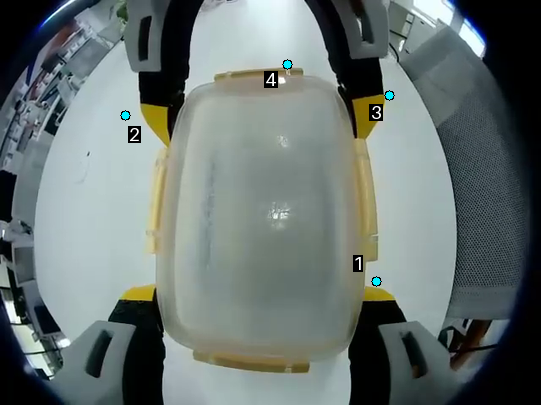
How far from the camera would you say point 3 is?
Roughly 16.4 cm from the viewpoint.
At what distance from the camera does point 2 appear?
Around 20.4 cm.
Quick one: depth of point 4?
Somewhere near 18.5 cm.
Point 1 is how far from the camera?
The camera is 12.7 cm from point 1.
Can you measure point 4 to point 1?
Around 27.2 cm, point to point.
